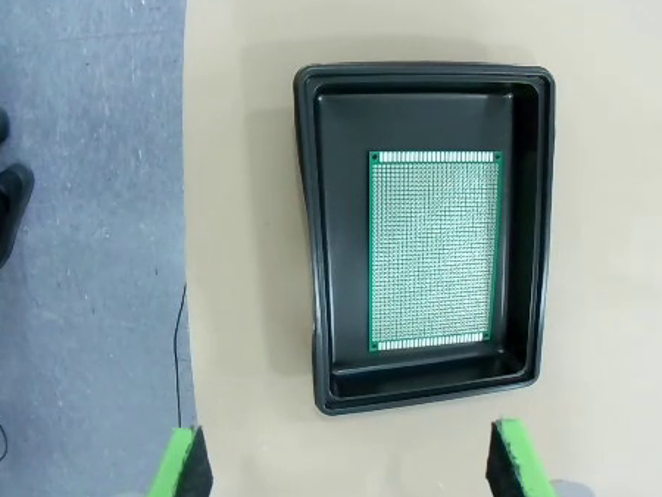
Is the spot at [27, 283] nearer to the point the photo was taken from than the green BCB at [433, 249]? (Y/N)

N

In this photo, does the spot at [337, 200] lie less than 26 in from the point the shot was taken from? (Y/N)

Y

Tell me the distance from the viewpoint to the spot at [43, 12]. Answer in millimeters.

951 mm

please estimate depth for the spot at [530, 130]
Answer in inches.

10.9 in

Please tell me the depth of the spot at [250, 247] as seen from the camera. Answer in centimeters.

29.2 cm

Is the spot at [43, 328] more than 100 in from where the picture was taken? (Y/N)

N

